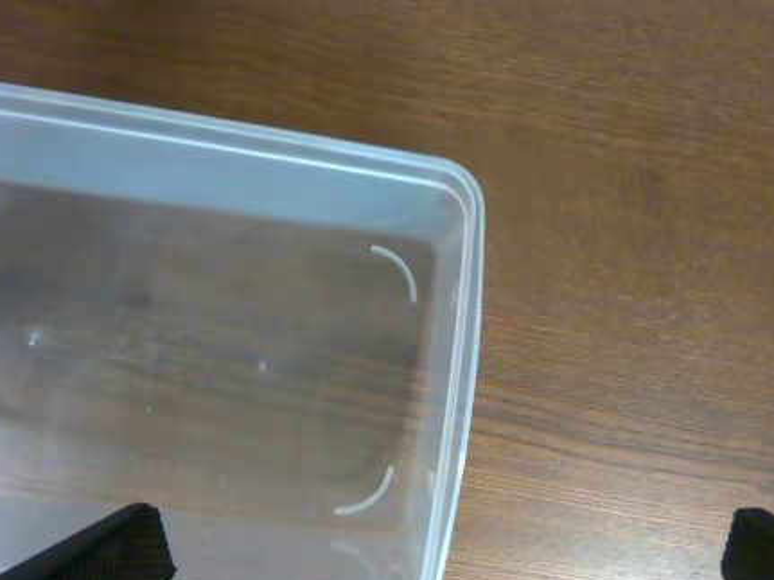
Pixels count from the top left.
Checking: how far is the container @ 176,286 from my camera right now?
12.8 in.
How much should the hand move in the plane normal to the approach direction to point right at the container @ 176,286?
The alignment correction needed for the container @ 176,286 in the gripper frame is 5.9 in to the left and 1.8 in down.
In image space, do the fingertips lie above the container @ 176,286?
No.
